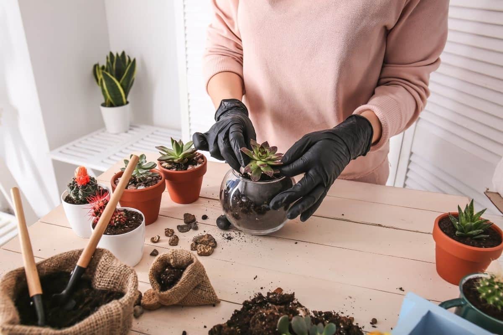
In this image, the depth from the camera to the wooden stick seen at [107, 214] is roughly 71 cm.
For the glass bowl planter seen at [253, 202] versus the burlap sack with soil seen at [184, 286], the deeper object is the glass bowl planter.
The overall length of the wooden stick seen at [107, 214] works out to 16 cm.
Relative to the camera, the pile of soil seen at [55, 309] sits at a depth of 65 cm.
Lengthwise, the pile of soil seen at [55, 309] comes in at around 13 cm.
